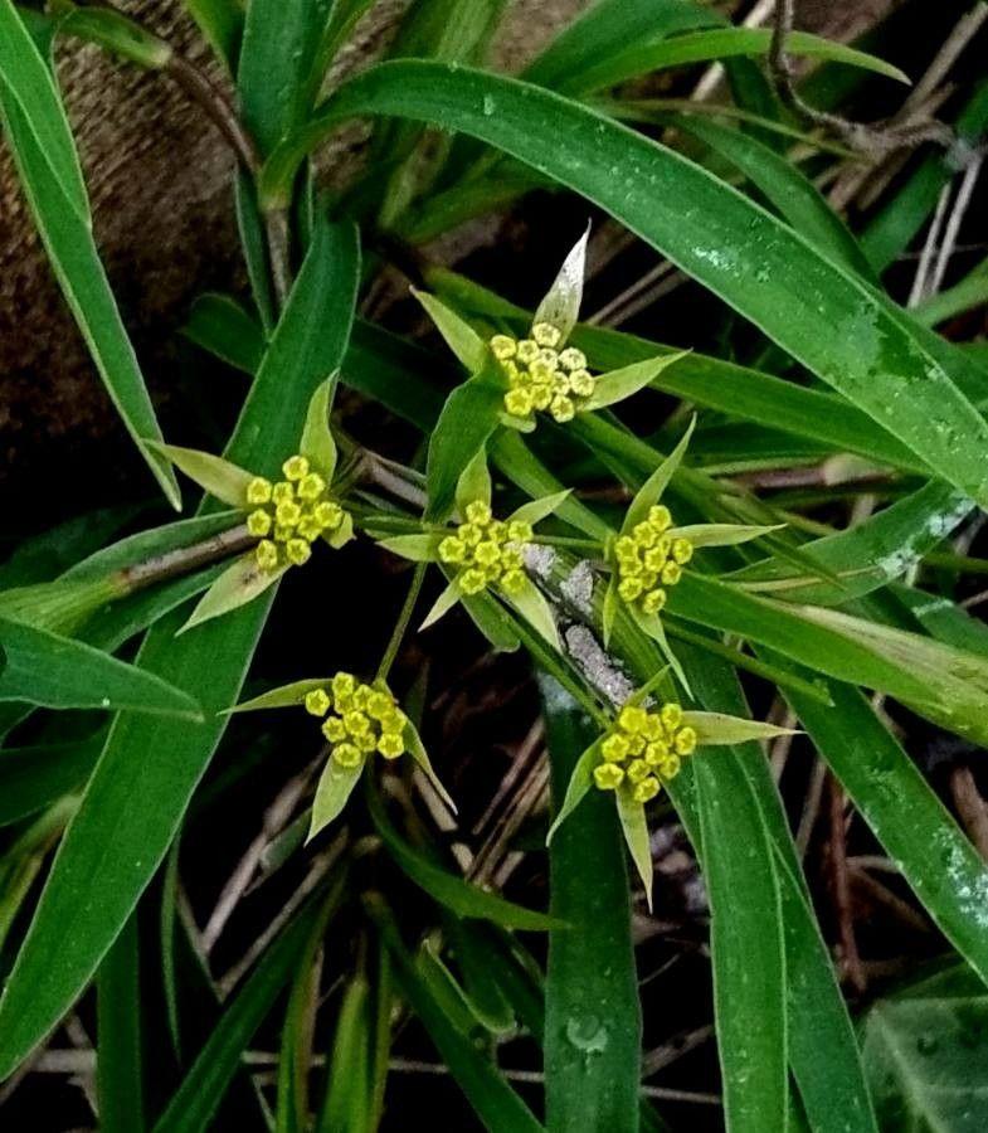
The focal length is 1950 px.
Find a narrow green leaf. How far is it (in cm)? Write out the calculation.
Location: (718, 50)
Edge pixels: (559, 86), (904, 73)
Span in the image = sqrt((904 - 559)^2 + (86 - 73)^2) = 345 px
Physical span: about 2.7 cm
Distance from the camera = focal length * physical span / span in the image = 1950 * 2.7 / 345 = 15.3 cm
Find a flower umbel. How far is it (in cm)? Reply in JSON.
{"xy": [291, 515], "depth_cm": 12.4}
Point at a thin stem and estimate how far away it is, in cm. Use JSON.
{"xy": [402, 621], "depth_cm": 12.6}
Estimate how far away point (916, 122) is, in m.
0.190
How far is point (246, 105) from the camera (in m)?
0.145
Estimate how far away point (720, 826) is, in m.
0.135
